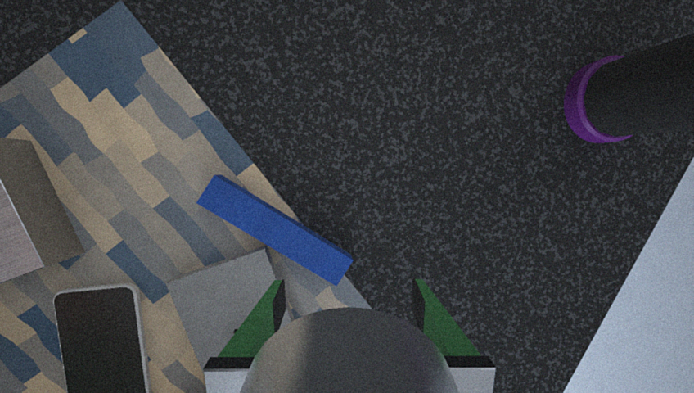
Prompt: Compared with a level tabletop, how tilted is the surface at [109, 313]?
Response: 0°

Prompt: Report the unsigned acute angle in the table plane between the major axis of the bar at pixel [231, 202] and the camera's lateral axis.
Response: 33°

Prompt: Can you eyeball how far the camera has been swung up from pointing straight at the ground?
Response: 8°

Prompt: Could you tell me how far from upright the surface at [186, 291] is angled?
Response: 90°

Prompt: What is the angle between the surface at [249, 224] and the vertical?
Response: 90°

